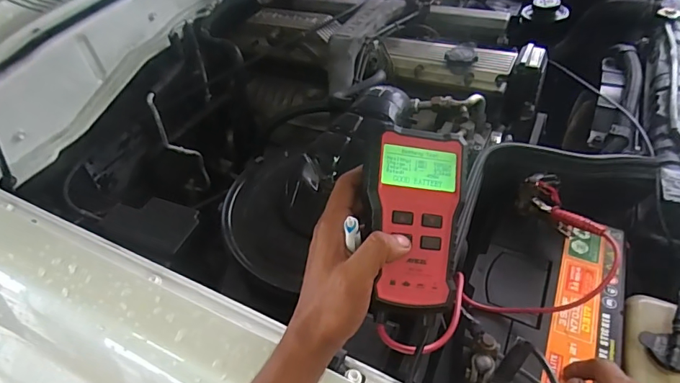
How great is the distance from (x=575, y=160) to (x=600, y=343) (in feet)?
0.802

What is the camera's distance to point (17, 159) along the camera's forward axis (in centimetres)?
71.3

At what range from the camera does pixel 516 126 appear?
34.13 inches

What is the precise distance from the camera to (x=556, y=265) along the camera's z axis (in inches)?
21.45

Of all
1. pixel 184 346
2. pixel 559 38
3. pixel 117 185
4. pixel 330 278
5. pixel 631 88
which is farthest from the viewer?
pixel 559 38

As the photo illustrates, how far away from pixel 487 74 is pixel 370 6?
0.362 meters

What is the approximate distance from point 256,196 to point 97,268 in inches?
9.54

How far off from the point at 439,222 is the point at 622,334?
0.288m

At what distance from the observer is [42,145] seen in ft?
2.474

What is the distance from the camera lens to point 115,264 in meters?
0.456

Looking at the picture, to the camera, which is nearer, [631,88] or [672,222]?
[672,222]

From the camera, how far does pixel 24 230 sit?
0.481 metres

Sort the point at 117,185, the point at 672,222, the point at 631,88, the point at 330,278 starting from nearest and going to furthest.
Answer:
the point at 330,278 → the point at 672,222 → the point at 631,88 → the point at 117,185

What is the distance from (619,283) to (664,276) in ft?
0.313

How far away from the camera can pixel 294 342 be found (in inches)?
13.53

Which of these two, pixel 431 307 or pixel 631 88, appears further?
pixel 631 88

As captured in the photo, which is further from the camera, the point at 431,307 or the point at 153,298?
the point at 153,298

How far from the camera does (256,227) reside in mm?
607

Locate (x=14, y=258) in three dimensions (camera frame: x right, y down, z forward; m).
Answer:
(-0.346, 0.071, 0.472)

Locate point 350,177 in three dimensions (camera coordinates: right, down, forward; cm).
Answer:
(0.9, -1.2, 37.9)

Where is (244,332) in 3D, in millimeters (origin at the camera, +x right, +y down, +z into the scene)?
(-86, 128, 403)

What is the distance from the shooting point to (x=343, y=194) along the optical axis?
14.66 inches

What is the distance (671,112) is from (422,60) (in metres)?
0.464
